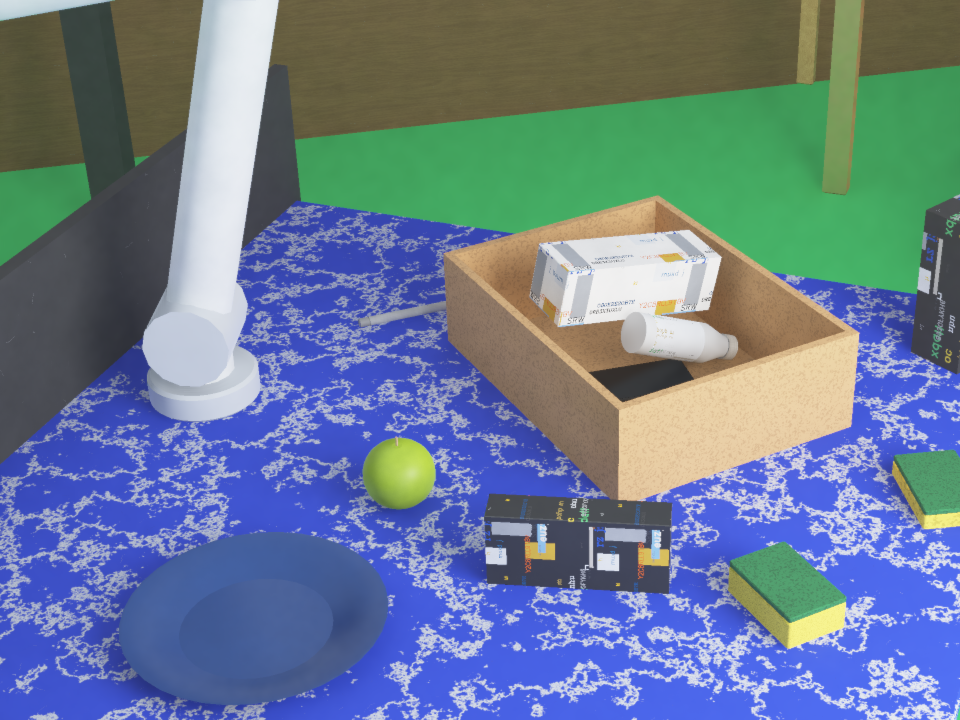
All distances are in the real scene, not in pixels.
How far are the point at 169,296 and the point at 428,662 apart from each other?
56.9cm

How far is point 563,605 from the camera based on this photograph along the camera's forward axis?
1634 mm

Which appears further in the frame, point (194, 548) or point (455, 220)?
point (455, 220)

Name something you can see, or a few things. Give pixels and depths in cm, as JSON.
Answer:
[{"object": "sponge", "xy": [786, 594], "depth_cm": 157.7}]

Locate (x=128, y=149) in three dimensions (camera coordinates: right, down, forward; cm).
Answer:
(-77.0, -46.1, 372.0)

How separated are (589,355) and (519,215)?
186.6 cm

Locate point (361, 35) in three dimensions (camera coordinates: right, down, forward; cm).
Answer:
(-29.2, -79.8, 418.0)

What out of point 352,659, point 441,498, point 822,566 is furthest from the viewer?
point 441,498

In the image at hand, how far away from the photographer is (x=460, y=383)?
199.0 centimetres

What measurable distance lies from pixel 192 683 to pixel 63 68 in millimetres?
2825

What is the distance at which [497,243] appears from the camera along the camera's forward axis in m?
2.032

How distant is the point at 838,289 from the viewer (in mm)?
2148

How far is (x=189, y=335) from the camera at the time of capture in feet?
6.198

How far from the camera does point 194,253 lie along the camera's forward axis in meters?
1.854

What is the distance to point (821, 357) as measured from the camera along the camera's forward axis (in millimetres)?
1809

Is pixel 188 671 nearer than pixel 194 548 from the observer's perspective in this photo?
Yes

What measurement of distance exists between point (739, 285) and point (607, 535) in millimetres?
489

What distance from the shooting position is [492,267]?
2.045 meters
